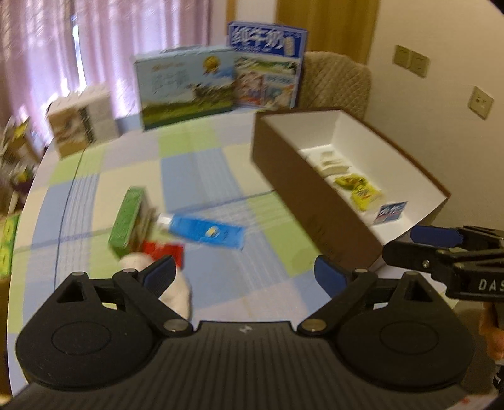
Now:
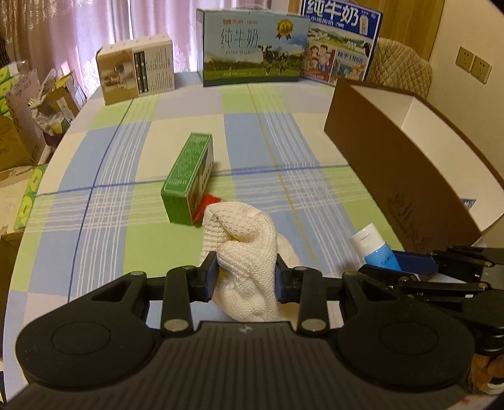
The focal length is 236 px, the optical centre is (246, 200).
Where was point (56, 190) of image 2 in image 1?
[30, 243]
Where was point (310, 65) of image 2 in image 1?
[242, 93]
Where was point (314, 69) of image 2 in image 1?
[246, 96]
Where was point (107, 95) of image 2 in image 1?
[60, 149]
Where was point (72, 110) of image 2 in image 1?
[34, 157]
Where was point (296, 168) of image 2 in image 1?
[223, 203]
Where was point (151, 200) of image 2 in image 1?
[105, 248]
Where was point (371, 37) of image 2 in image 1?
[297, 56]
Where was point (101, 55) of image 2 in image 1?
[51, 114]
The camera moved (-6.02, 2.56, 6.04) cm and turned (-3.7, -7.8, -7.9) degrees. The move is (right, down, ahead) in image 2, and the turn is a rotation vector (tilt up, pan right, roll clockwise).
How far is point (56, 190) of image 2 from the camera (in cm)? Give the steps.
In image 1: (30, 243)
Lens distortion: too large to triangulate
Depth by eye ≈ 28.6 cm
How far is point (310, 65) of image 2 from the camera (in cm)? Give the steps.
In image 1: (242, 93)
Lens distortion: too large to triangulate
Depth by eye ≈ 58.1 cm
